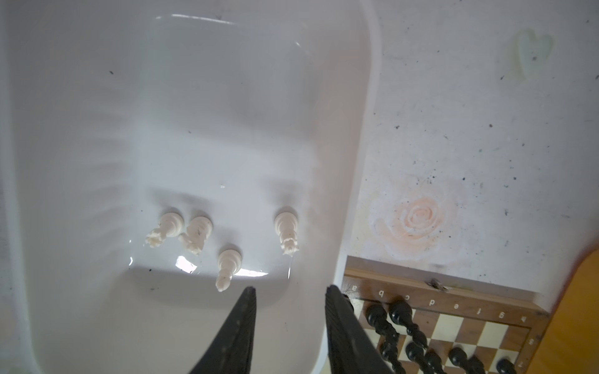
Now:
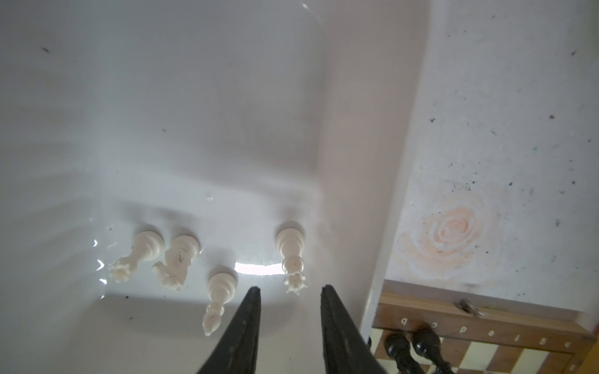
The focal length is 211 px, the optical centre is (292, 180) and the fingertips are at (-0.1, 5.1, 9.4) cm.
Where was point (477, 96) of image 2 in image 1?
[431, 109]
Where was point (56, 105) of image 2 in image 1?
[110, 111]
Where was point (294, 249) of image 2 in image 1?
[289, 225]
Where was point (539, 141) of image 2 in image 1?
[483, 144]
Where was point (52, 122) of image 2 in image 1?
[107, 124]
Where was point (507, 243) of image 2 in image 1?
[466, 229]
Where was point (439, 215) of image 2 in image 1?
[407, 203]
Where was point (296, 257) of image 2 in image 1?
[290, 230]
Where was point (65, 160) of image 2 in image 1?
[112, 154]
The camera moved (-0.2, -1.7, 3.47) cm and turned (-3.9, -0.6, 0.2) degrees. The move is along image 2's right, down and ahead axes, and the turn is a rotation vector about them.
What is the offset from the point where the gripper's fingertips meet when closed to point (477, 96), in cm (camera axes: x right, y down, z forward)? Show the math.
Same point in image 1: (431, 109)
Lens distortion: small
Corrected for the turn = (431, 109) rotated by (3.9, 0.6, -0.2) degrees = (438, 92)
Parallax in x = 438 − 477 = -39 px
Pixels from centre = 438 − 292 = 146 px
Depth = (focal length × move right − pixels from centre × move ahead) / parallax = (211 × (-0.2) − 146 × 3.47) / (-39) = (-42.2 − 506.62) / (-39) = -548.82 / (-39) = 14.1 cm
Right of the camera ≈ 12.5 cm
Down from the camera ≈ -5.2 cm
From the fingertips = (right, down, depth) − fingertips = (12.5, -5.2, 14.1) − (-0.1, 5.1, 9.4) = (12.6, -10.3, 4.7) cm
Between the fingers? no
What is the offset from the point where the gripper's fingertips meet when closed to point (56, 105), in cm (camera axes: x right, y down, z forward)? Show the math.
Same point in image 1: (110, 111)
Lens distortion: small
Corrected for the turn = (110, 111) rotated by (3.9, 0.6, -0.2) degrees = (109, 96)
Parallax in x = 109 − 56 = 53 px
Pixels from centre = 109 − 292 = -183 px
Depth = (focal length × move right − pixels from centre × move ahead) / parallax = (211 × (-0.2) − (-183) × 3.47) / 53 = (-42.2 − (-635.01)) / 53 = 592.81 / 53 = 11.2 cm
Right of the camera ≈ -12.6 cm
Down from the camera ≈ -3.7 cm
From the fingertips = (right, down, depth) − fingertips = (-12.6, -3.7, 11.2) − (-0.1, 5.1, 9.4) = (-12.5, -8.8, 1.8) cm
Between the fingers? no
